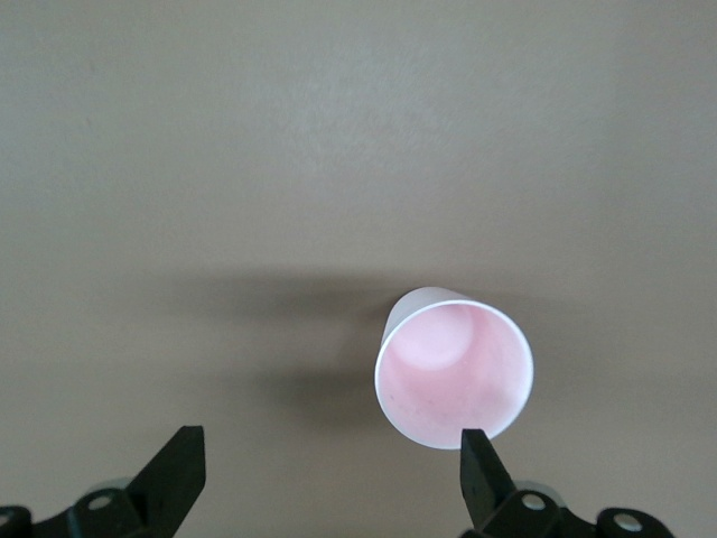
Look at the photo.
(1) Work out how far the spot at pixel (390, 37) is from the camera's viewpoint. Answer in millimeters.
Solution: 256 mm
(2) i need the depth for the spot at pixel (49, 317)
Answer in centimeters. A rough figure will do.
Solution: 29 cm
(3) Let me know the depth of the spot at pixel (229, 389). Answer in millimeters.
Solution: 296 mm
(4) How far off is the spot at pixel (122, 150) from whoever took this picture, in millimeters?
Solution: 267 mm
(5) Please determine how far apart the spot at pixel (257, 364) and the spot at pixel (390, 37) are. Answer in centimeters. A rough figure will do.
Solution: 22 cm
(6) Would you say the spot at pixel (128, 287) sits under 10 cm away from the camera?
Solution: no
